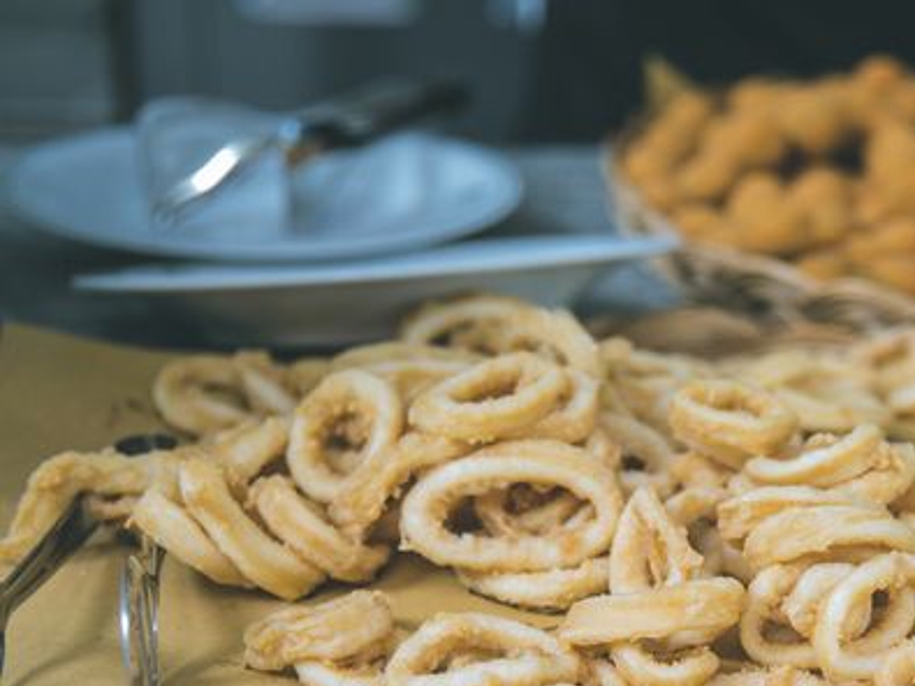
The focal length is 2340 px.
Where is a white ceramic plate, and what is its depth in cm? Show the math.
Pixel: (369, 288)
Edge pixels: (77, 288), (670, 246)
Size in the image = sqrt((670 - 77)^2 + (288 - 246)^2) = 594 px
Real size ≈ 22.6 cm
Depth = focal length * real size / size in the image = 2340 * 22.6 / 594 = 89.0 cm
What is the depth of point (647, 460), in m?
0.796
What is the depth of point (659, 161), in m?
1.067
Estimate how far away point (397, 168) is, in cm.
110.3
